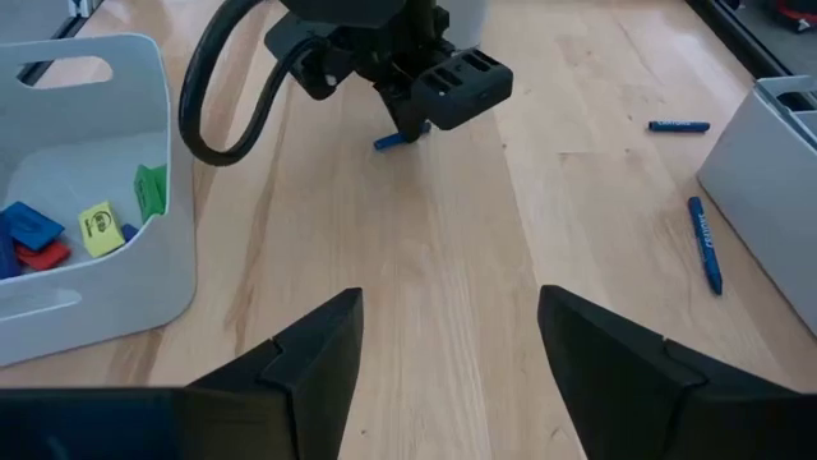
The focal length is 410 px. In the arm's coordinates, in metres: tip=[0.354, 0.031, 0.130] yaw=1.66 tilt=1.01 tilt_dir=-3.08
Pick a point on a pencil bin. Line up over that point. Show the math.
Pencil bin: at (89, 129)
Going straight down, the gripper lands at: (421, 424)
Gap right in the picture ≈ -0.256 m
Gap up in the picture ≈ 0.204 m
Picture right, in the arm's axes = (cos(yaw), sin(yaw)) = (cos(1.66), sin(1.66)) = (-0.089, 0.996)
Picture up, in the arm's axes = (-sin(yaw), cos(yaw)) = (-0.996, -0.089)
Move = gap right * picture right + gap up * picture up = -0.256 * (-0.089, 0.996) + 0.204 * (-0.996, -0.089) = (-0.180, -0.273) m
Target = tip + move = (0.354, 0.031) + (-0.180, -0.273) = (0.174, -0.242) m
Distance to move = sqrt((-0.180)^2 + (-0.273)^2) = 0.327 m
Already lined up (within 0.02 m)? 0.327 >= 0.02, so no
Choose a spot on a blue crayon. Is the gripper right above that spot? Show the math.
Blue crayon: at (659, 127)
Going straight down, the gripper lands at: (421, 424)
Gap right in the picture ≈ 0.224 m
Gap up in the picture ≈ 0.254 m
Picture right, in the arm's axes = (cos(yaw), sin(yaw)) = (cos(1.66), sin(1.66)) = (-0.089, 0.996)
Picture up, in the arm's axes = (-sin(yaw), cos(yaw)) = (-0.996, -0.089)
Move = gap right * picture right + gap up * picture up = 0.224 * (-0.089, 0.996) + 0.254 * (-0.996, -0.089) = (-0.273, 0.200) m
Target = tip + move = (0.354, 0.031) + (-0.273, 0.200) = (0.081, 0.231) m
Distance to move = sqrt((-0.273)^2 + 0.200^2) = 0.338 m
Lined up (within 0.02 m)? 0.338 >= 0.02, so no
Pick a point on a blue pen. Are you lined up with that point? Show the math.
Blue pen: at (696, 206)
Going straight down, the gripper lands at: (421, 424)
Gap right in the picture ≈ 0.218 m
Gap up in the picture ≈ 0.158 m
Picture right, in the arm's axes = (cos(yaw), sin(yaw)) = (cos(1.66), sin(1.66)) = (-0.089, 0.996)
Picture up, in the arm's axes = (-sin(yaw), cos(yaw)) = (-0.996, -0.089)
Move = gap right * picture right + gap up * picture up = 0.218 * (-0.089, 0.996) + 0.158 * (-0.996, -0.089) = (-0.177, 0.203) m
Target = tip + move = (0.354, 0.031) + (-0.177, 0.203) = (0.177, 0.234) m
Distance to move = sqrt((-0.177)^2 + 0.203^2) = 0.269 m
Lined up (within 0.02 m)? 0.269 >= 0.02, so no
